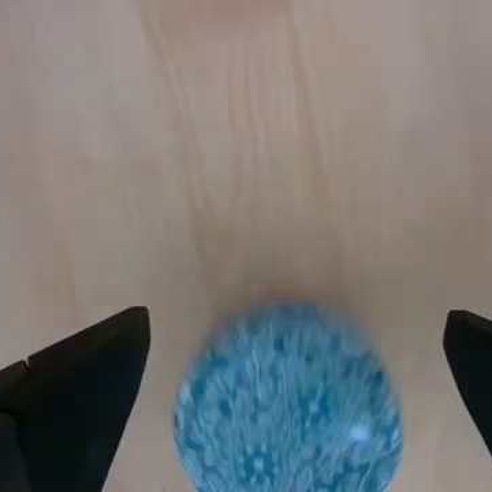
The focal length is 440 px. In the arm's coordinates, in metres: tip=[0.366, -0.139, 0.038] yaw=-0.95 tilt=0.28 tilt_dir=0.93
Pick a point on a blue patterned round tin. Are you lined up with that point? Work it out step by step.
Blue patterned round tin: at (289, 401)
Spot straight below the gripper: (295, 310)
Offset right in the picture ~ -0.002 m
Offset up in the picture ~ -0.021 m
Picture right, in the arm's axes = (cos(yaw), sin(yaw)) = (cos(-0.95), sin(-0.95)) = (0.582, -0.813)
Picture up, in the arm's axes = (-sin(yaw), cos(yaw)) = (0.813, 0.582)
Move = offset right * picture right + offset up * picture up = -0.002 * (0.582, -0.813) + (-0.021) * (0.813, 0.582) = (-0.018, -0.011) m
Goal = tip + move = (0.366, -0.139) + (-0.018, -0.011) = (0.348, -0.150) m
Length of the move = sqrt((-0.018)**2 + (-0.011)**2) = 0.021 m
Lined up (within 0.02 m)? 0.021 >= 0.02, so no
